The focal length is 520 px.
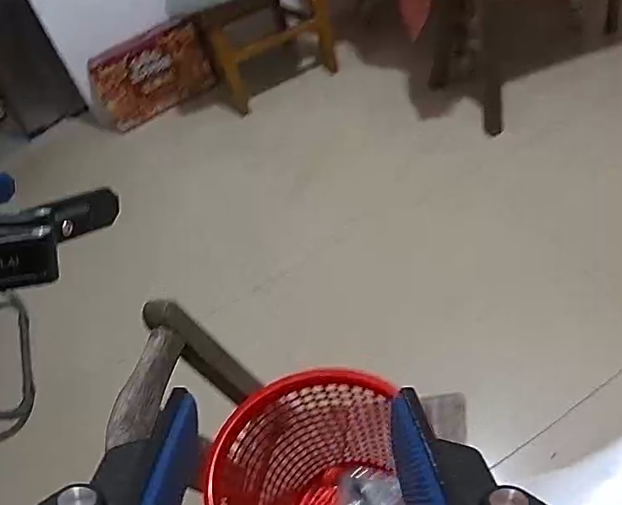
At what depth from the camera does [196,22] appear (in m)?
1.648

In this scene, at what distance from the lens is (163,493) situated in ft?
0.286

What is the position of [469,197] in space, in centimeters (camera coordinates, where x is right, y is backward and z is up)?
(36.6, -116.0, 12.9)

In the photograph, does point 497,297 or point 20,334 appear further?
point 20,334

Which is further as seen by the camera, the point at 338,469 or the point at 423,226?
the point at 423,226

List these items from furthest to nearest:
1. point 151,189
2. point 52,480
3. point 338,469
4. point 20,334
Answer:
point 151,189, point 20,334, point 52,480, point 338,469

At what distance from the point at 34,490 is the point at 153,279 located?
58.6cm

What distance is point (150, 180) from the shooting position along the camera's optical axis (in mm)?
1541

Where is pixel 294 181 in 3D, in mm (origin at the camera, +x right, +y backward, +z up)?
(-43, -1351, 185)

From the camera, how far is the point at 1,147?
6.903ft

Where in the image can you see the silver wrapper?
(366, 503)

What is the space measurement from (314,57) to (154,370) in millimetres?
1586

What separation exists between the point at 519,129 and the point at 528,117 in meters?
0.064

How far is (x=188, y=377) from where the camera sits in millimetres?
1020

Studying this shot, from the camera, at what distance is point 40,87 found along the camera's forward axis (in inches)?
73.65

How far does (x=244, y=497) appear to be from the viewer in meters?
0.470

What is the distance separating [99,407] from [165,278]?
359 mm

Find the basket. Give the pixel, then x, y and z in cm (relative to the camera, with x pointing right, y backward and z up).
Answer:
(294, 457), at (-1.8, -54.4, -22.7)

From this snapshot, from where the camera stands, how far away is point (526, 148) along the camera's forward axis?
1.222 m
